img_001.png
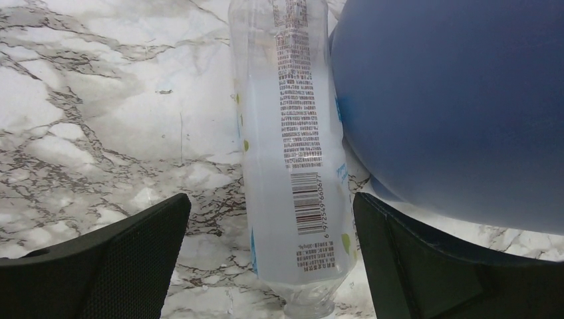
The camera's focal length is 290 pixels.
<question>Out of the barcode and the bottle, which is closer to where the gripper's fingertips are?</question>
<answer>barcode</answer>
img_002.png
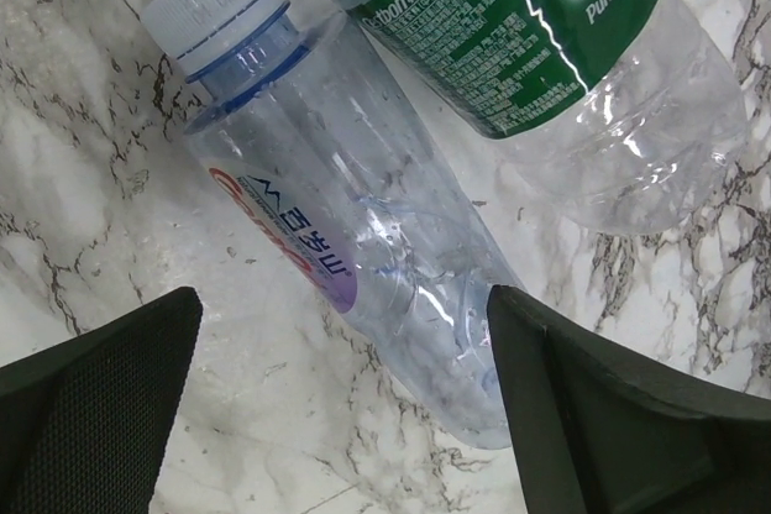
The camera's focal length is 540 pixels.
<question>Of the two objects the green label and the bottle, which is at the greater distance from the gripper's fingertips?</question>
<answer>green label</answer>
